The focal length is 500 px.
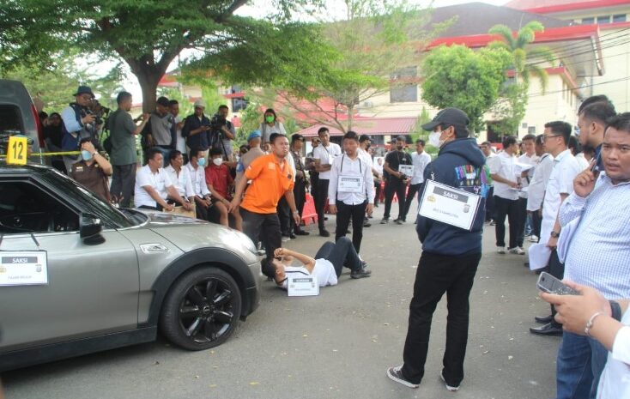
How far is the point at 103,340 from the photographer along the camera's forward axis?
387cm

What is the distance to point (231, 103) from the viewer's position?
143ft

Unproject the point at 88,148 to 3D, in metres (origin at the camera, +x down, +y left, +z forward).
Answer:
(-0.62, 2.78, 6.18)

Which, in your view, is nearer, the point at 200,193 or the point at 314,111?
the point at 200,193

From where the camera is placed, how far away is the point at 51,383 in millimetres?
3756

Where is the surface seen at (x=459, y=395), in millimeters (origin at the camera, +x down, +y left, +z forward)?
(1401, -1031, 3592)

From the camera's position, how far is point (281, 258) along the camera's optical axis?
20.6 ft

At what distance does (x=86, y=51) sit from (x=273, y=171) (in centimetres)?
305

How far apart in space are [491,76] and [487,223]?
685 inches

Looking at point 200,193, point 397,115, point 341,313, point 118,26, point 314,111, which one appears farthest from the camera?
point 397,115

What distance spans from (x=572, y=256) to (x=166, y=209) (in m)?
5.76

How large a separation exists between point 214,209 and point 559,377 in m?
6.55

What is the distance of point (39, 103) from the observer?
8.66 m

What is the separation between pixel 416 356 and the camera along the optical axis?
364 cm

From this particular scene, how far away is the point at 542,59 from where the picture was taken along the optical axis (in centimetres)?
3278

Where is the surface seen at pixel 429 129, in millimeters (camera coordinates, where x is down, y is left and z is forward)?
(-513, -845, 3717)

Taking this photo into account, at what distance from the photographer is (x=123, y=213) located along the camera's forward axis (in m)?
4.64

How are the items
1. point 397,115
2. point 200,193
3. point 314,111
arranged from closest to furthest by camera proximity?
point 200,193 → point 314,111 → point 397,115

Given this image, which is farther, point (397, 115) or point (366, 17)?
point (397, 115)

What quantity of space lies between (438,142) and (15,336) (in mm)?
3294

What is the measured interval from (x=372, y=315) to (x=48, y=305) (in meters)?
3.08

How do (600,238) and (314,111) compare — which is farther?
(314,111)

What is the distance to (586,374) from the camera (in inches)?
113
